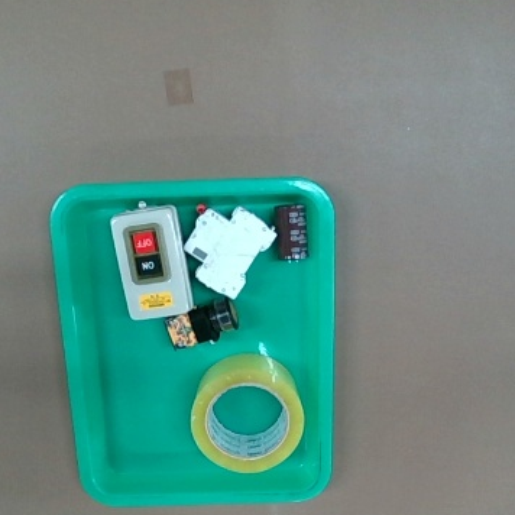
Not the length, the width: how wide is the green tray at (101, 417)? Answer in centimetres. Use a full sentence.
The width across the green tray at (101, 417) works out to 26.4 centimetres.

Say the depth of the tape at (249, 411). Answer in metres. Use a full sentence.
The range from the camera to the tape at (249, 411) is 0.596 metres.

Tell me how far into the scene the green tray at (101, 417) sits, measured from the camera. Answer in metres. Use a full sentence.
The distance between the lens and the green tray at (101, 417) is 0.592 metres.

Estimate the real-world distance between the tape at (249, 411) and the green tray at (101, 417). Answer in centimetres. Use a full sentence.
The estimated distance from the green tray at (101, 417) to the tape at (249, 411) is 15.6 centimetres.

